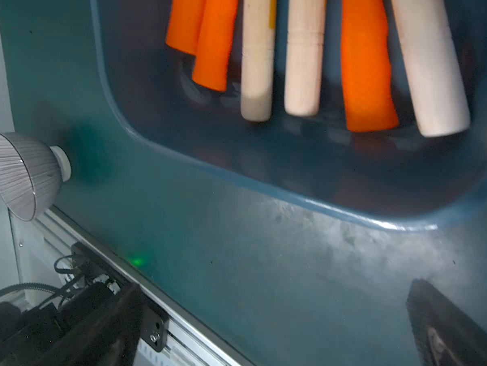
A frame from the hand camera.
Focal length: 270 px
Depth aside, aligning with the storage box at pixel (x=295, y=194) needs a move of 0.015 metres to the right and 0.000 metres up.
To be level with the storage box at pixel (x=295, y=194), the gripper must still advance 0.059 metres.
